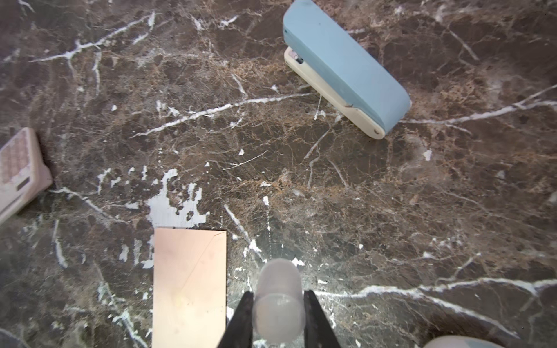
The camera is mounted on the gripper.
**Question:** delta depth point (226, 287) vs point (452, 151)? I need it in meters.
**Answer:** 0.047

**Question:** How far does the camera sit from point (448, 313)? I need it in meters.
**Answer:** 0.200

**Question:** In this picture, how far from the camera is point (307, 271)? I need it in meters.
**Answer:** 0.233

